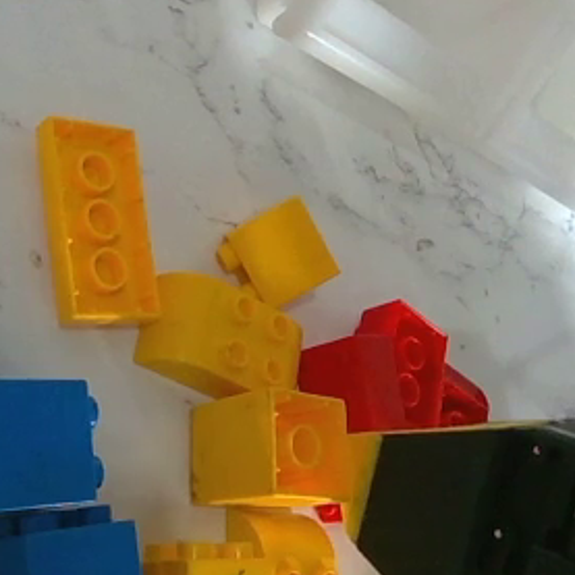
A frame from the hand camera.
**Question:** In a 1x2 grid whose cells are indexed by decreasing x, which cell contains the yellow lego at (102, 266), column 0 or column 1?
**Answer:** column 1

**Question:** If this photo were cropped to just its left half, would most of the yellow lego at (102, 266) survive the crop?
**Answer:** yes

